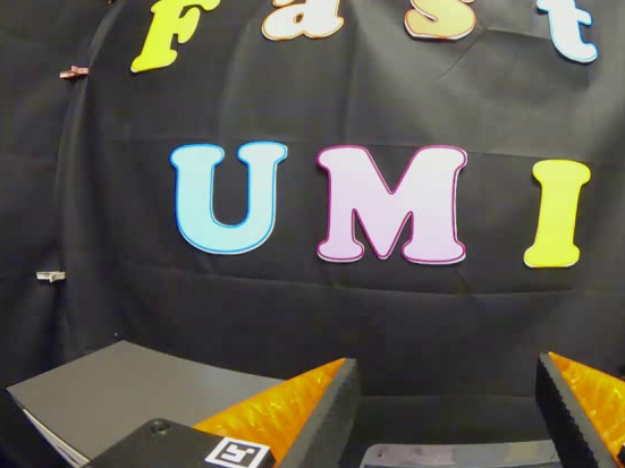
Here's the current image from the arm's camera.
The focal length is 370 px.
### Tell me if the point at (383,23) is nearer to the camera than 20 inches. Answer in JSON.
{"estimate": false}

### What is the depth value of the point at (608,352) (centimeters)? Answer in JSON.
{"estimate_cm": 73.2}

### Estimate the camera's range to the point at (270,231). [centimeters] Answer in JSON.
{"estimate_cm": 93.5}

